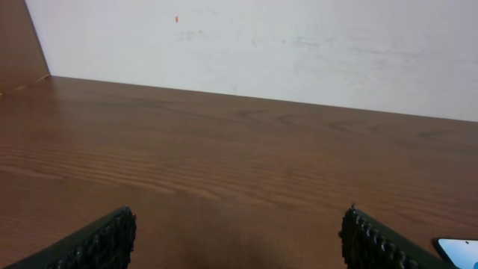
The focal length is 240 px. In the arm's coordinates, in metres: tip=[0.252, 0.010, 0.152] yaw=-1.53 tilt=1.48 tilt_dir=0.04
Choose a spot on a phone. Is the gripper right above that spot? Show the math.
Phone: at (457, 250)
Going straight down, the gripper lands: below the picture
Gap right in the picture ≈ 0.257 m
Gap up in the picture ≈ 0.102 m
Picture right, in the arm's axes = (cos(yaw), sin(yaw)) = (cos(-1.53), sin(-1.53)) = (0.041, -0.999)
Picture up, in the arm's axes = (-sin(yaw), cos(yaw)) = (0.999, 0.041)
Move = gap right · picture right + gap up · picture up = 0.257 · (0.041, -0.999) + 0.102 · (0.999, 0.041) = (0.112, -0.253) m
Target = tip + move = (0.252, 0.010) + (0.112, -0.253) = (0.364, -0.243) m
Distance to move = √(0.112² + (-0.253)²) = 0.277 m
Lined up (within 0.02 m)? 0.277 ≥ 0.02, so no
